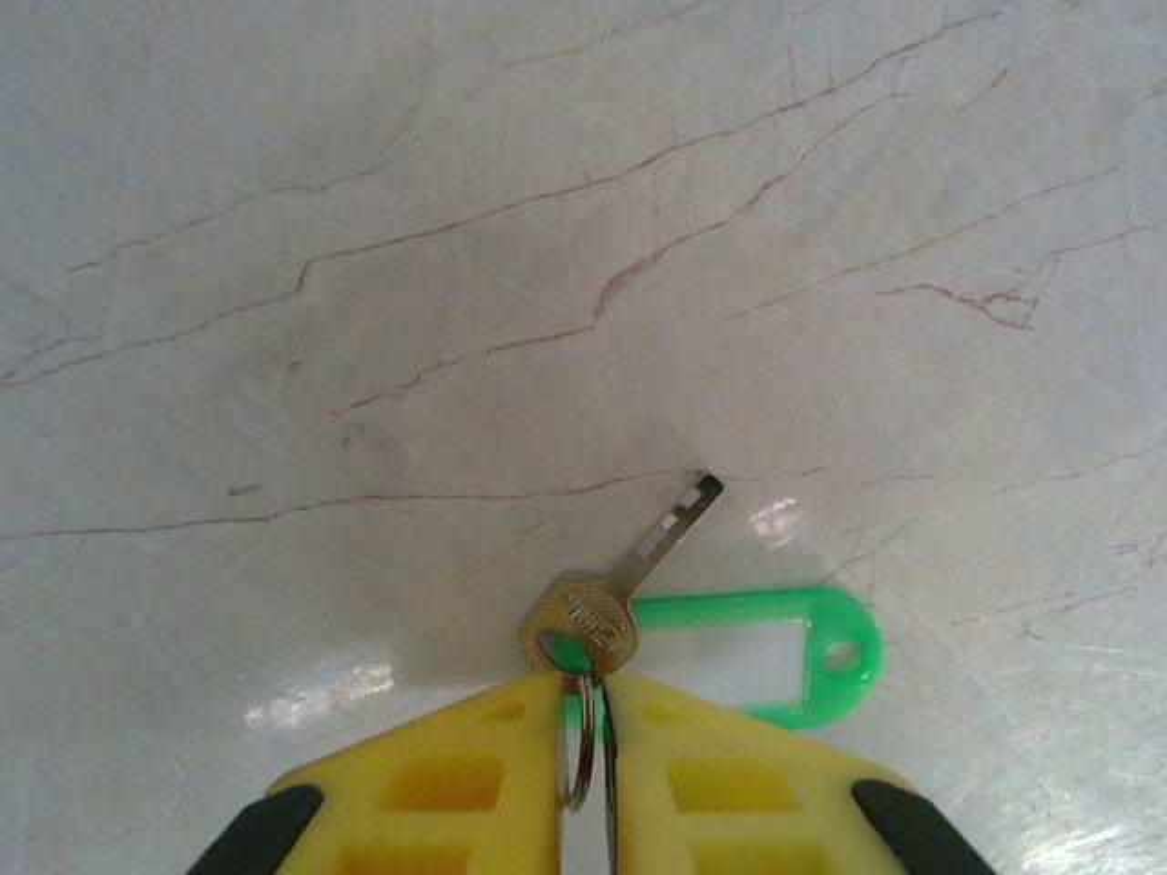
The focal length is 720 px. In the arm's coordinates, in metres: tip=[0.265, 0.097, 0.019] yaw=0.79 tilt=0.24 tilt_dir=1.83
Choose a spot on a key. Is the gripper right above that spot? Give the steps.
Key: pixel (586, 609)
Going straight down, the gripper lands at: (580, 679)
Offset right in the image ≈ 0.001 m
Offset up in the image ≈ 0.011 m
Image right, in the arm's axes = (cos(yaw), sin(yaw)) = (cos(0.79), sin(0.79)) = (0.704, 0.710)
Image up, in the arm's axes = (-sin(yaw), cos(yaw)) = (-0.710, 0.704)
Move = offset right × image right + offset up × image up = 0.001 × (0.704, 0.710) + 0.011 × (-0.710, 0.704) = (-0.007, 0.008) m
New position = tip + move = (0.265, 0.097) + (-0.007, 0.008) = (0.258, 0.105) m
Length of the move = √((-0.007)² + 0.008²) = 0.011 m
Lined up (within 0.02 m)? 0.011 < 0.02, so yes
